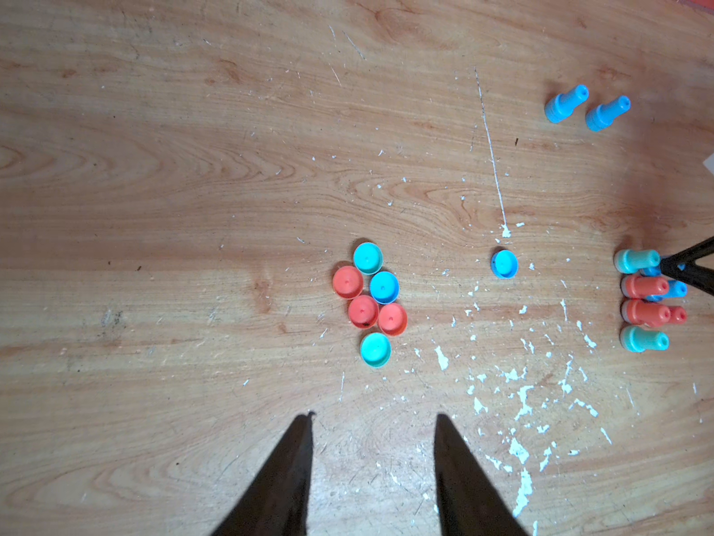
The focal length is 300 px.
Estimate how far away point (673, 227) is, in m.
0.382
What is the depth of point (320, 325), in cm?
25.0
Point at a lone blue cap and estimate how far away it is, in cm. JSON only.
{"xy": [504, 263], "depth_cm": 30.3}
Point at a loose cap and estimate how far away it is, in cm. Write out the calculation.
Position in the image: (370, 301)
Opposite edges: (363, 295), (363, 328)
Apparent size = 328 − 295 = 33 px
True size ≈ 2.7 cm
Depth = focal length × true size / apparent size = 300 × 2.7 / 33 = 24.5 cm
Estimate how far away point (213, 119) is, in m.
0.251
